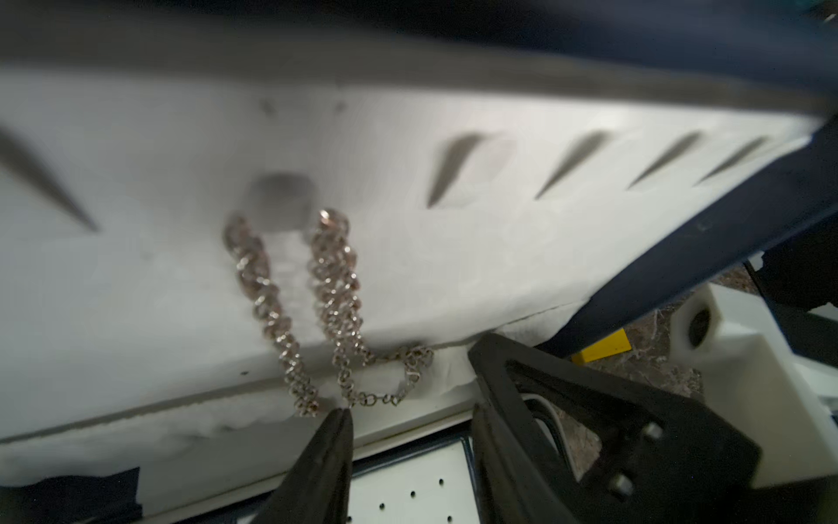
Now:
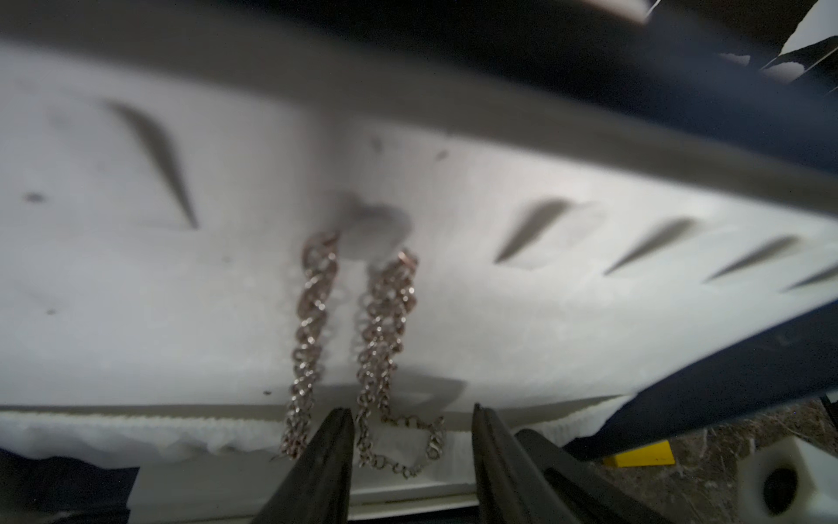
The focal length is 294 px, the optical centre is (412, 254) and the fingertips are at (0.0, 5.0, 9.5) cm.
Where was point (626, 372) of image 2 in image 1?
[578, 282]
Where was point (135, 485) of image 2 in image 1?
[139, 483]
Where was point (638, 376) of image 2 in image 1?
[589, 282]
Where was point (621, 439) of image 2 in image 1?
[584, 335]
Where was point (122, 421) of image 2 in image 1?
[102, 428]
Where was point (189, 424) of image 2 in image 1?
[173, 414]
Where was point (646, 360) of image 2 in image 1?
[593, 268]
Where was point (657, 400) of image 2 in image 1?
[609, 296]
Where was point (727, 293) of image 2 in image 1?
[650, 195]
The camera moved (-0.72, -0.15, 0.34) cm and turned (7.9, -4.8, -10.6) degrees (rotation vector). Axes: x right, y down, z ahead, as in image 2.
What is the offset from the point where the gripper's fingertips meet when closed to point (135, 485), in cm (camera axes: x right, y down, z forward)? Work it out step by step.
Same point in image 1: (139, 483)
Lens distortion: small, but non-square pixels can throw off triangulation
Estimated depth ≈ 11.1 cm
Right of the camera ≈ -10.5 cm
Down from the camera ≈ 8.2 cm
Offset = (right, down, depth) - fingertips = (-10.5, 8.2, 11.1) - (0.0, 5.0, 9.5) = (-10.5, 3.2, 1.6) cm
Would the fingertips close on that exact spot? no
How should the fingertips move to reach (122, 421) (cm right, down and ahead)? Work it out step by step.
Same point in image 1: (102, 428)
Lens distortion: small, but non-square pixels can throw off triangulation
Estimated depth ≈ 9.1 cm
Right of the camera ≈ -8.9 cm
Down from the camera ≈ 4.8 cm
Offset = (right, down, depth) - fingertips = (-8.9, 4.8, 9.1) - (0.0, 5.0, 9.5) = (-8.9, -0.2, -0.4) cm
Would the fingertips close on that exact spot? no
